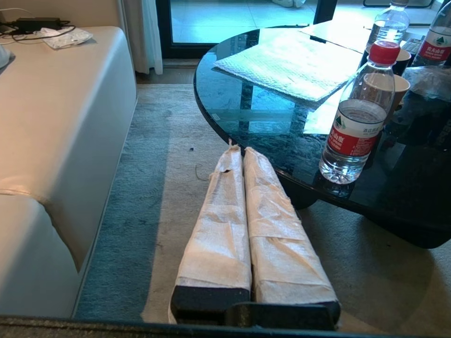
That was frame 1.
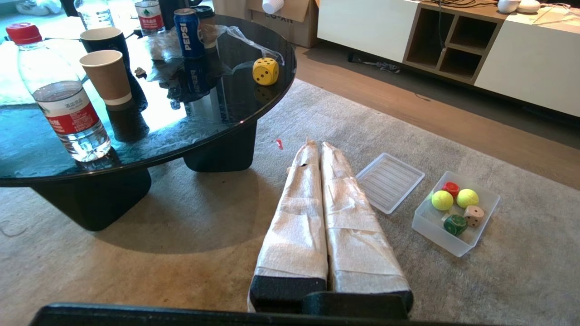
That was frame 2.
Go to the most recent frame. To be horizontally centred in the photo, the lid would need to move right.
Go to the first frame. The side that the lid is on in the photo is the right.
